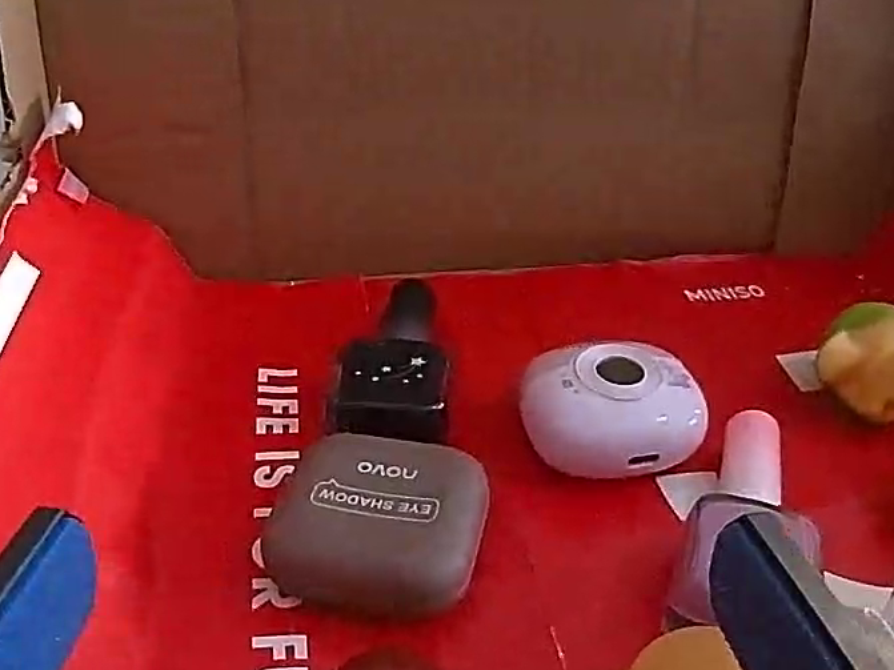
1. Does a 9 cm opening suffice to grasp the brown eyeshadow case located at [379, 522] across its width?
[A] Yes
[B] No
A
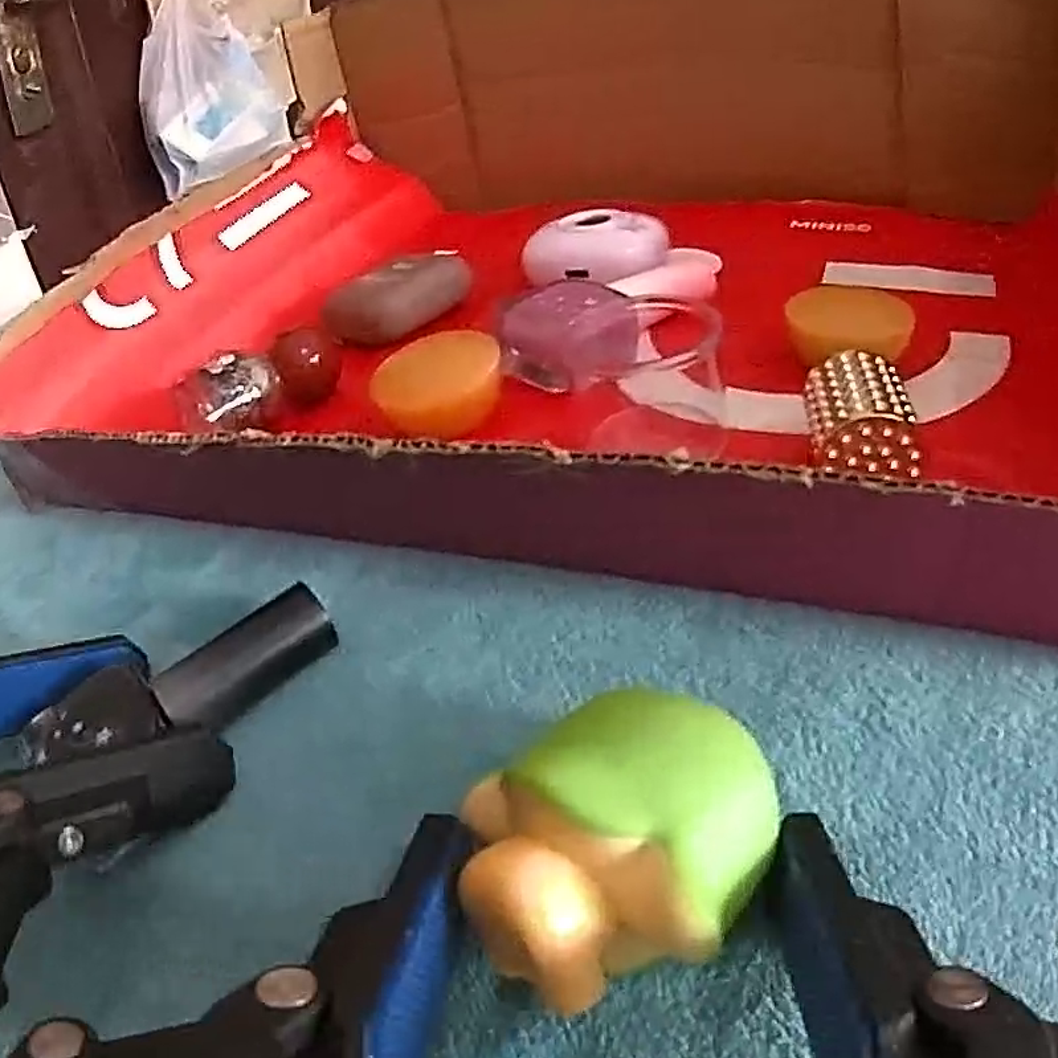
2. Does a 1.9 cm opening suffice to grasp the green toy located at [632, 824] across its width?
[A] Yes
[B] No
B
